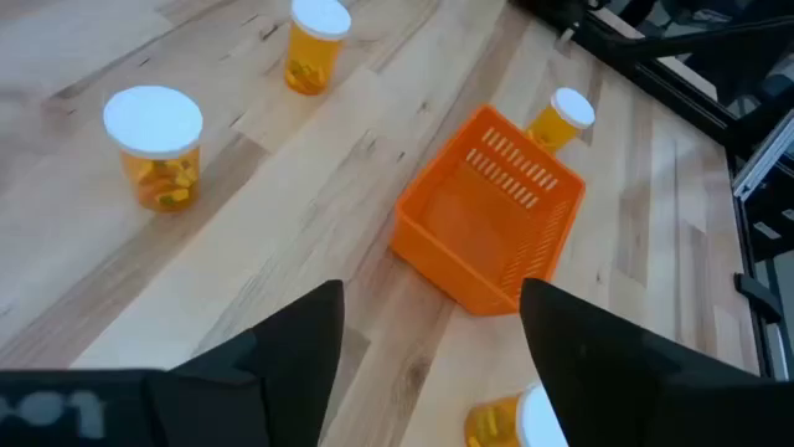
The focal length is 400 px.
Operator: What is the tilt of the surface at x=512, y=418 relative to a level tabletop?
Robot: 76 degrees
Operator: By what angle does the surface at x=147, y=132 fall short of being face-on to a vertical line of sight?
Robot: 1 degree
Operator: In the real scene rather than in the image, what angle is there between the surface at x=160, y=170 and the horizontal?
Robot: 85 degrees
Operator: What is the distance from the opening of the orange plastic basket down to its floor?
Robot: 5.4 cm
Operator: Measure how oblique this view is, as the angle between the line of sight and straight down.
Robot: 37 degrees
